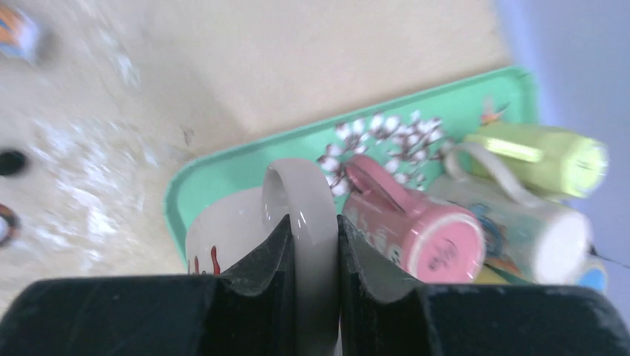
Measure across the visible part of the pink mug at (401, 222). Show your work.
Actual span ≈ 13.6 cm
Edge pixels: (350, 195), (481, 265)
Span in pixels = √((481 - 350)² + (265 - 195)²) = 149 px
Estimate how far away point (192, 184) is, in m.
0.287
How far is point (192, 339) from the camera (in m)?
0.034
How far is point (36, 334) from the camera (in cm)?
3.3
